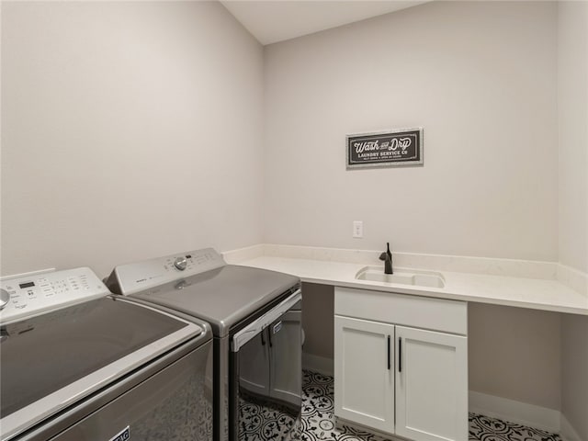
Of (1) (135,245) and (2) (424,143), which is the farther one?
(2) (424,143)

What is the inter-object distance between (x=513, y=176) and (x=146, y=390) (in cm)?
212

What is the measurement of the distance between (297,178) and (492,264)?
1491mm

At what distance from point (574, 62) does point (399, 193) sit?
1094mm

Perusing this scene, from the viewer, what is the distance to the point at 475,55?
1.81 metres

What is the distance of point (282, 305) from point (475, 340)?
4.62 ft

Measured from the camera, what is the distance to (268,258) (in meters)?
2.34

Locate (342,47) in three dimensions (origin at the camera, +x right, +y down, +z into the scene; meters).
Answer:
(0.37, -1.34, 2.18)

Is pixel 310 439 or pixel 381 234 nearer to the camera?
pixel 310 439

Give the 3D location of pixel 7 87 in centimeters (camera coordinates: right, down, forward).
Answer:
(-97, -45, 95)

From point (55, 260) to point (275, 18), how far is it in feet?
6.78

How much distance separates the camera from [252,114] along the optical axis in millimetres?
2320

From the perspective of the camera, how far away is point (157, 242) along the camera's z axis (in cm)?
150

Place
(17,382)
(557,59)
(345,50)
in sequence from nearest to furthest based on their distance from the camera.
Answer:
(17,382) → (557,59) → (345,50)

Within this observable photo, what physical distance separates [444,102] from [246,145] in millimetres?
1439

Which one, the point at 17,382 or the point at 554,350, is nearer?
the point at 17,382

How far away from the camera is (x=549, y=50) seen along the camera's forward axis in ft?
5.42

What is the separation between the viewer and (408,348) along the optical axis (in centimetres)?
149

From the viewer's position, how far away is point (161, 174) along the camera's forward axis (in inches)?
60.1

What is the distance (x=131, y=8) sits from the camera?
4.43 feet

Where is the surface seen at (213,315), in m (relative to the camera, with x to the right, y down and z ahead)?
(-0.27, 0.32, 0.96)

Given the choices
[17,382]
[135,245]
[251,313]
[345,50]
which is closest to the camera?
[17,382]

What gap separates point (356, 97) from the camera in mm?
2137
